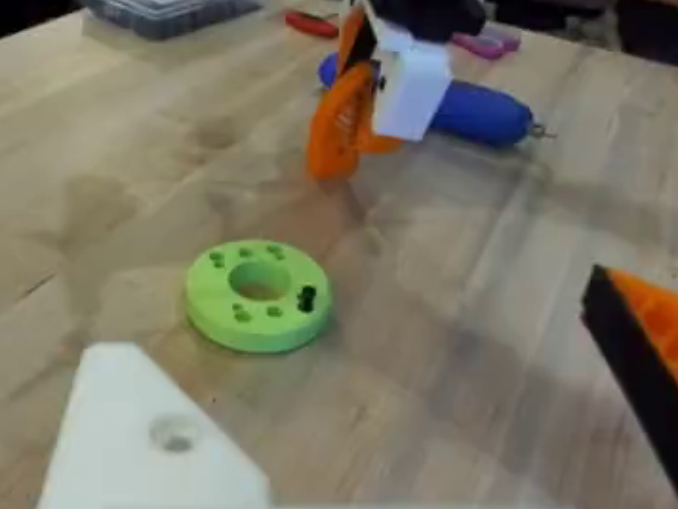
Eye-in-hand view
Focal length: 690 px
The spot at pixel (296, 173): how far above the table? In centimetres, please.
0.0 cm.
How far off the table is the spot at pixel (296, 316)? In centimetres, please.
1.9 cm.
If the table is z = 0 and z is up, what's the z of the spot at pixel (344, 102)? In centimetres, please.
6.5 cm.
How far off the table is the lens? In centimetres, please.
28.5 cm.
